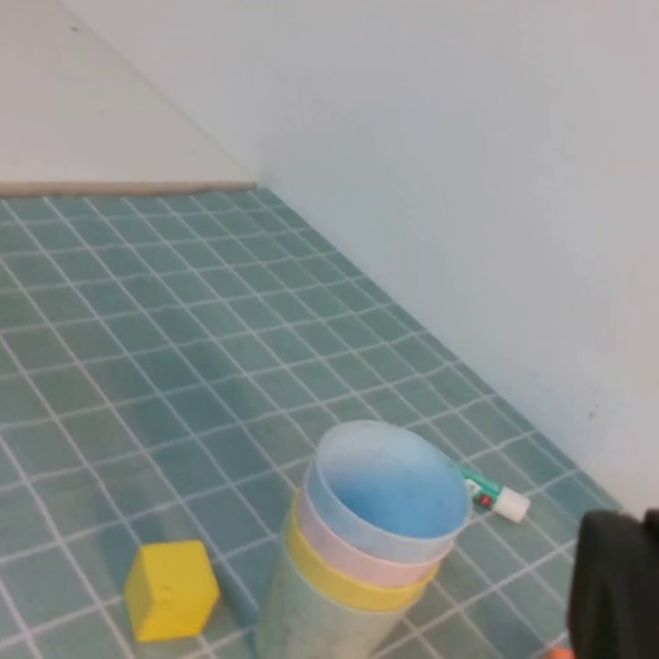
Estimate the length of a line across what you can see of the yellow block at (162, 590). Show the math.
Real size: about 4.7 cm
Edge pixels: (125, 596), (216, 583)
Apparent size = sqrt((216 - 125)^2 + (596 - 583)^2) = 92 px
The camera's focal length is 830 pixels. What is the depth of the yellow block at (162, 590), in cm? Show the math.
Depth = focal length * real size / apparent size = 830 * 4.7 / 92 = 42.4 cm
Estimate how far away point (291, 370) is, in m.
0.622
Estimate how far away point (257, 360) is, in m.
0.617
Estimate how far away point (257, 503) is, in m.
0.496
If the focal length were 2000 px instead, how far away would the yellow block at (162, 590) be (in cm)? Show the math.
Depth = focal length * real size / apparent size = 2000 * 4.7 / 92 = 102.2 cm
